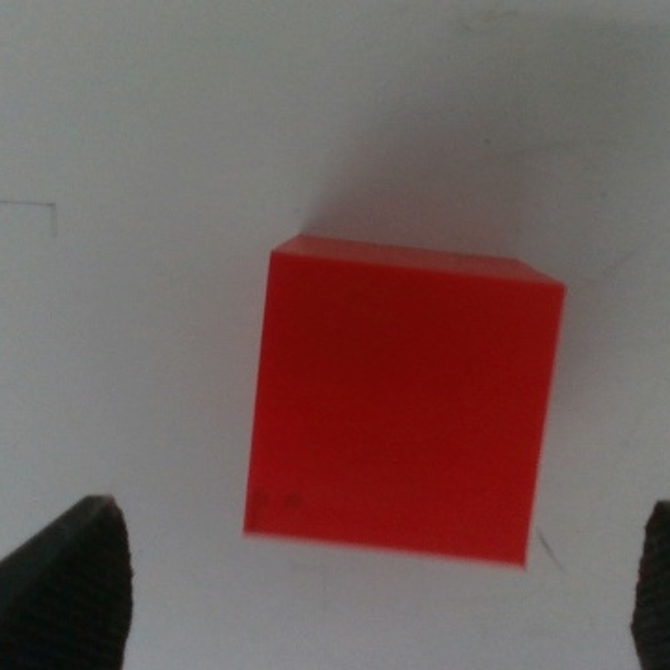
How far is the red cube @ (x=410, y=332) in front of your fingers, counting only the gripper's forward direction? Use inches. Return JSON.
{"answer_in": 1.2}
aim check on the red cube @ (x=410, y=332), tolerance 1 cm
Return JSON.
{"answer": false}
